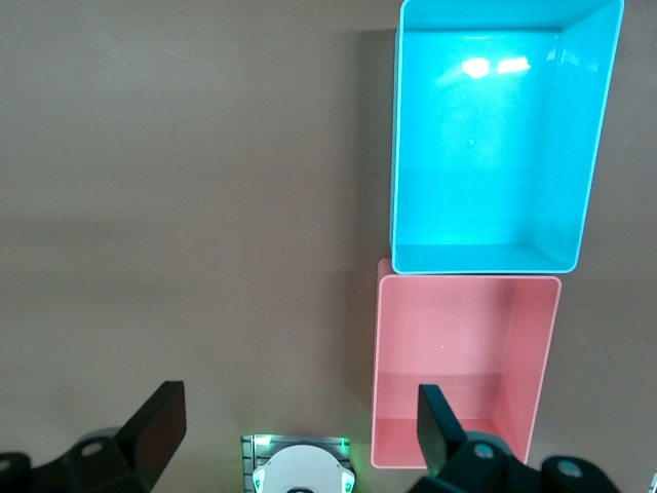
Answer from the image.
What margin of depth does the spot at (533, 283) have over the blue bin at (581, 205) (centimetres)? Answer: 9.2
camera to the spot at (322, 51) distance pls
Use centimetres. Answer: 53.3
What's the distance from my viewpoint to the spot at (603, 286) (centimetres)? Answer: 62.6
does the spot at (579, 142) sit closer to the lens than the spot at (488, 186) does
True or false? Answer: true
